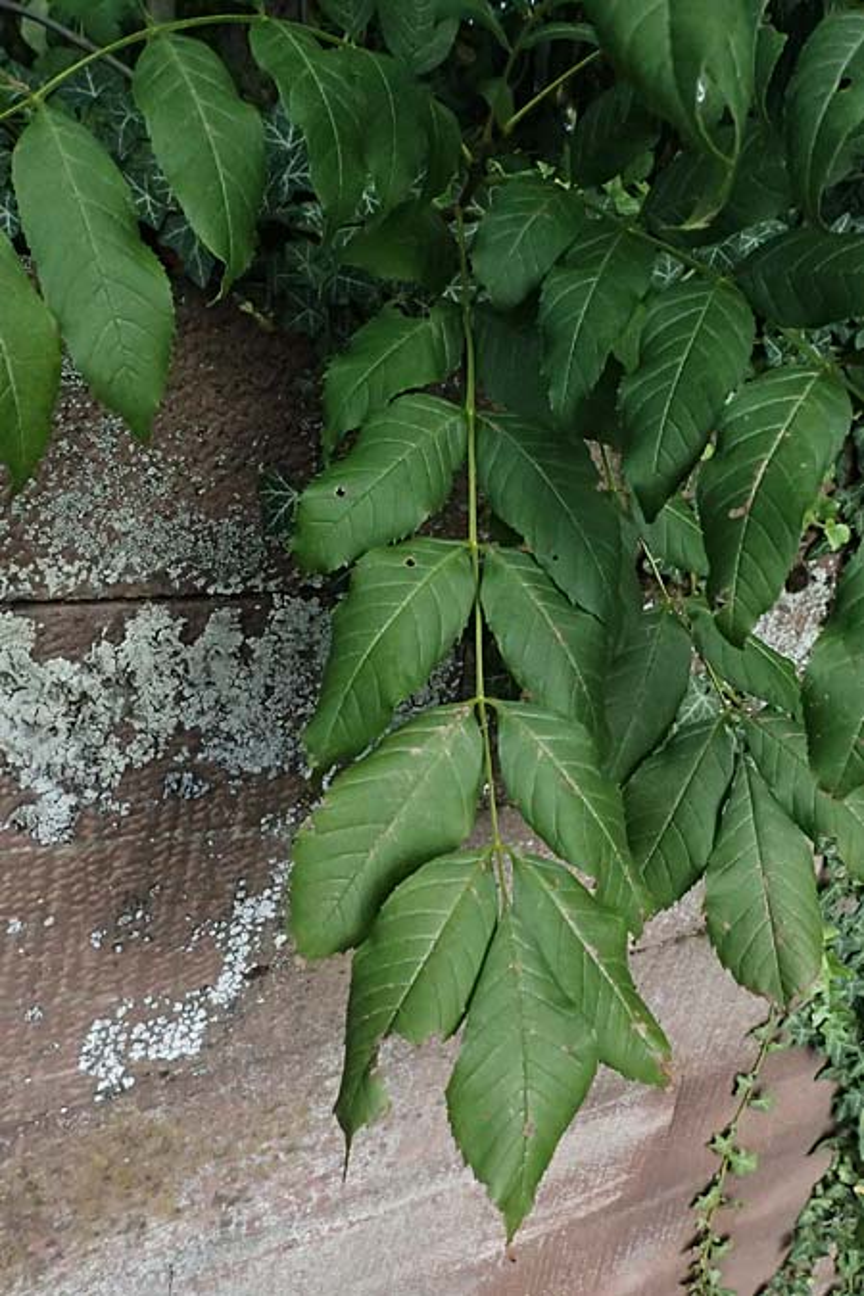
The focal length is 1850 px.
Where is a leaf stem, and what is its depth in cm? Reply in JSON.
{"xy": [473, 548], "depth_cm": 58.5}
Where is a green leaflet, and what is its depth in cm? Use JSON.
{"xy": [517, 1070], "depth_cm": 52.4}
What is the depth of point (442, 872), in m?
0.544
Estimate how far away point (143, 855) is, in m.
0.728
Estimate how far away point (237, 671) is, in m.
0.722
